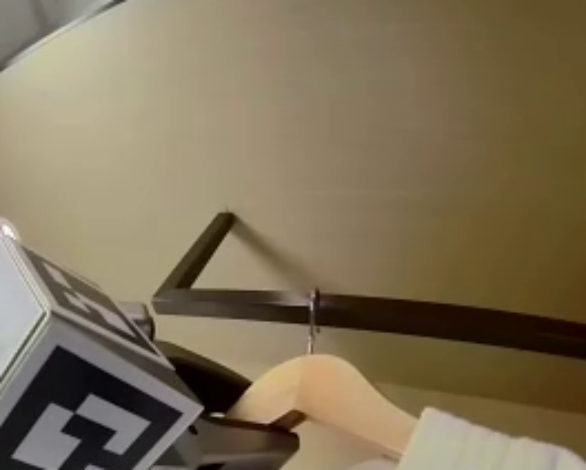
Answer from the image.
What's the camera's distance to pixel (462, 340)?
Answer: 238 mm.
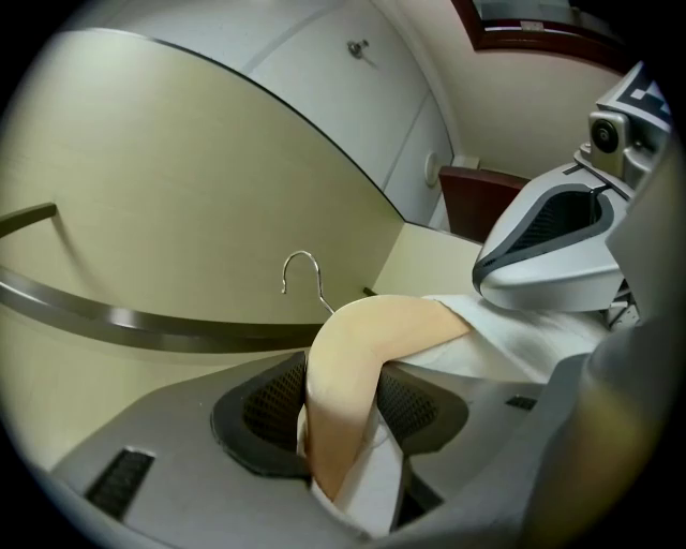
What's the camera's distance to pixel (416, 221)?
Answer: 875 mm.
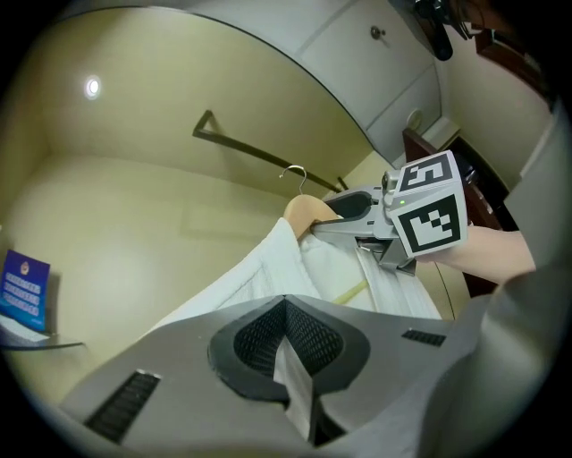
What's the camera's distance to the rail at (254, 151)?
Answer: 331 mm.
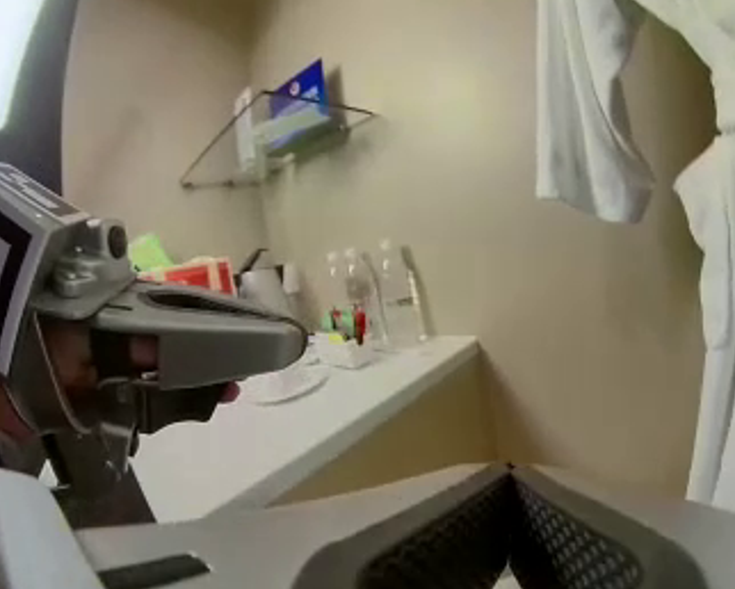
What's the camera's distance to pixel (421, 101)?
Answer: 628 mm.
